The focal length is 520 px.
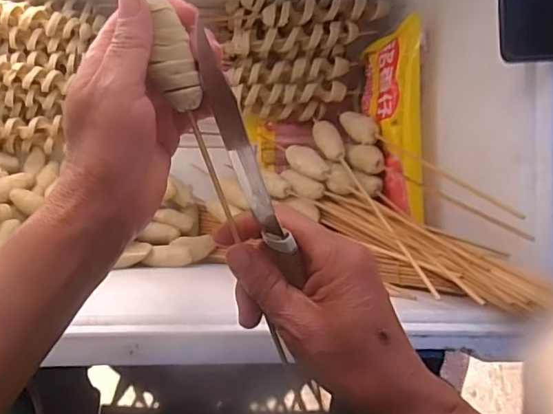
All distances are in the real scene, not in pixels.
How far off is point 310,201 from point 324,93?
0.133m

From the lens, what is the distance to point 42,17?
20.49 inches

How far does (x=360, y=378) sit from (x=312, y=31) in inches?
15.89

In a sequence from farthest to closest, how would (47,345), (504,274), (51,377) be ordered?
(51,377) → (504,274) → (47,345)

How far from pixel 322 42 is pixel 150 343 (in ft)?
1.229

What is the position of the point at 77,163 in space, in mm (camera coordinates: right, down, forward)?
(-96, -21, 237)

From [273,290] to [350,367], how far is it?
5.2 cm

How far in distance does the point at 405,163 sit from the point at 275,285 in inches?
11.13

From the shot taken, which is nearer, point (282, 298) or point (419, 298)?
point (282, 298)

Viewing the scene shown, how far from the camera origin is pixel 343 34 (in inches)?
22.37

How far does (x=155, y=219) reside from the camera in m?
0.574

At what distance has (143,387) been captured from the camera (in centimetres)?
67.2

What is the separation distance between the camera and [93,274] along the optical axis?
0.250 meters

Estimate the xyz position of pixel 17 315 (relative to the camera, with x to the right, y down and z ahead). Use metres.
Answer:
(-0.119, 0.050, 0.222)

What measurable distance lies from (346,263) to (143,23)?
15.9 cm

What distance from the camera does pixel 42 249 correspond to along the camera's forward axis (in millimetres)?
227

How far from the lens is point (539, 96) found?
1.363 ft

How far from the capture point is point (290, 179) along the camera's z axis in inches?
22.19

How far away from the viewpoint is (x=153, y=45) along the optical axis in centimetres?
26.0

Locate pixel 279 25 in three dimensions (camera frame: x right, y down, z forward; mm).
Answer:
(-1, -192, 554)

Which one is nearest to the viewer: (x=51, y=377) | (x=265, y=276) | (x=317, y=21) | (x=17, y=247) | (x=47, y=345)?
(x=17, y=247)

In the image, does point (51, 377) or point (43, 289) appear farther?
point (51, 377)

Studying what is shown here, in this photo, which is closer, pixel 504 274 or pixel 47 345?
pixel 47 345
